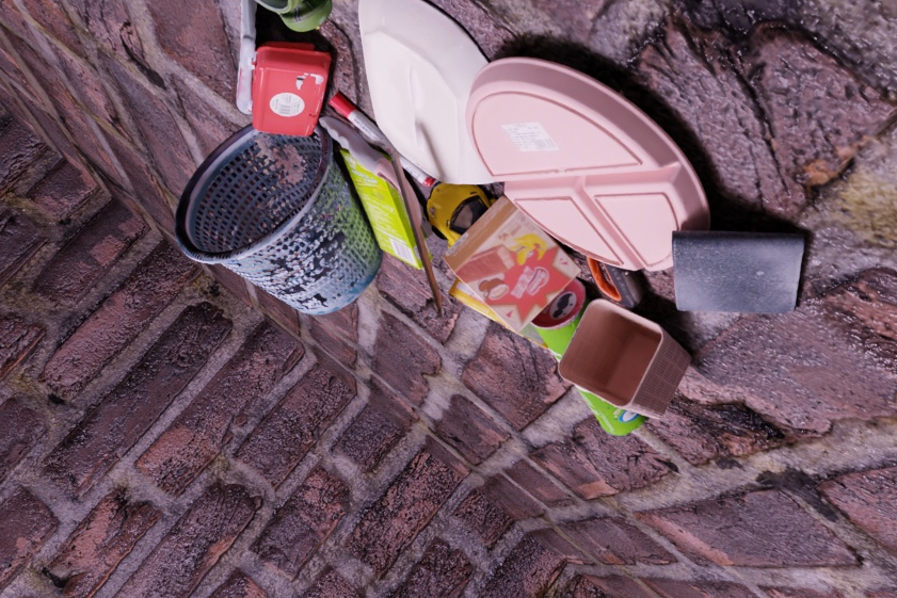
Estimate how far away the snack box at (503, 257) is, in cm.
98.5
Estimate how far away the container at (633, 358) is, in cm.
100.0
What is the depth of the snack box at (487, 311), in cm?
113.8
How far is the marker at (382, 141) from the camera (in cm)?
109.0
